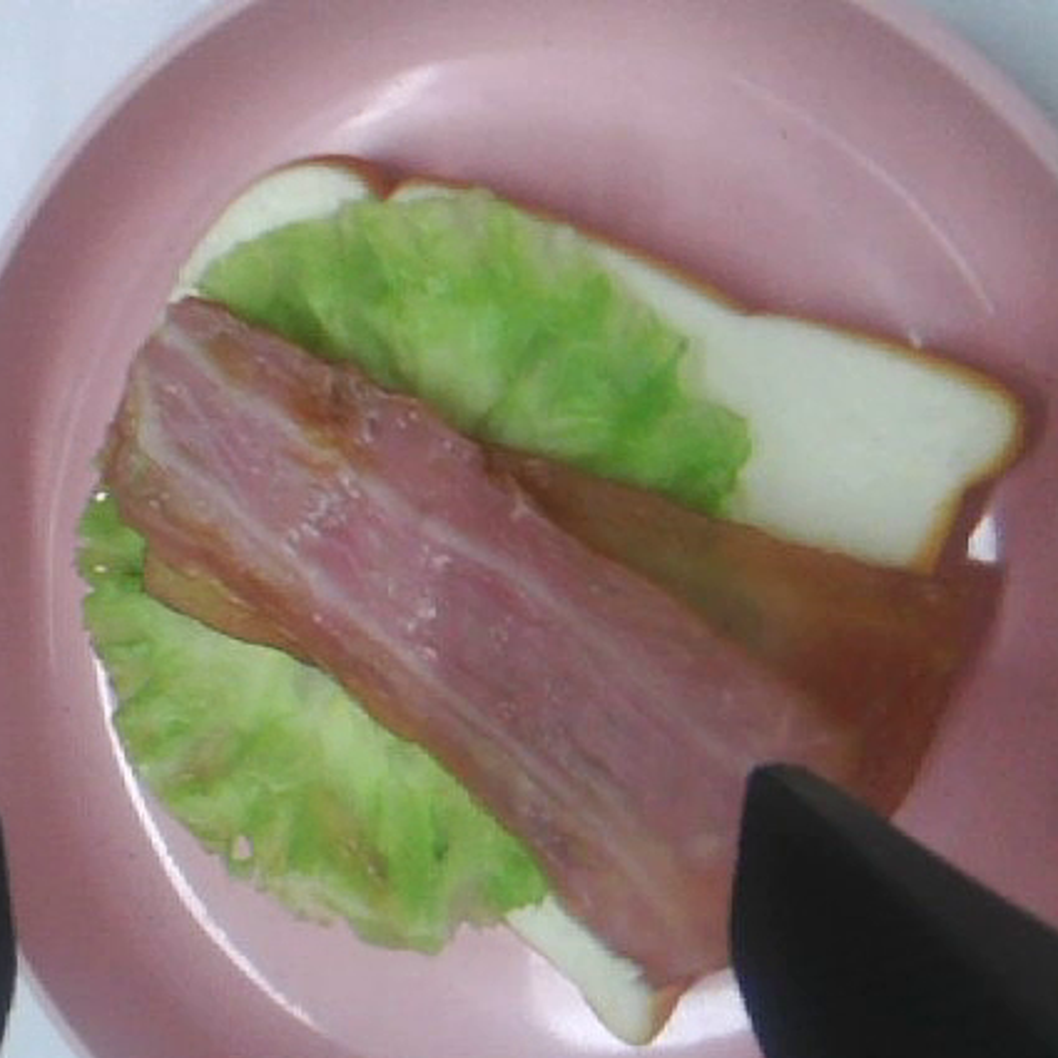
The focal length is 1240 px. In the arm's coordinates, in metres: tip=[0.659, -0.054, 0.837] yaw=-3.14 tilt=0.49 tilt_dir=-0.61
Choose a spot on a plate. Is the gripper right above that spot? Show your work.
Plate: at (822, 160)
Spot straight below the gripper: (526, 725)
Gap right in the image: about 0.036 m
Gap up in the image: about 0.083 m
Image right, in the arm's axes = (cos(yaw), sin(yaw)) = (cos(-3.14), sin(-3.14)) = (-1.000, -0.002)
Image up, in the arm's axes = (-sin(yaw), cos(yaw)) = (0.002, -1.000)
Move = gap right * image right + gap up * image up = 0.036 * (-1.000, -0.002) + 0.083 * (0.002, -1.000) = (-0.036, -0.083) m
Goal = tip + move = (0.659, -0.054) + (-0.036, -0.083) = (0.623, -0.137) m
Length of the move = sqrt((-0.036)^2 + (-0.083)^2) = 0.090 m
Lined up (within 0.02 m)? 0.090 >= 0.02, so no
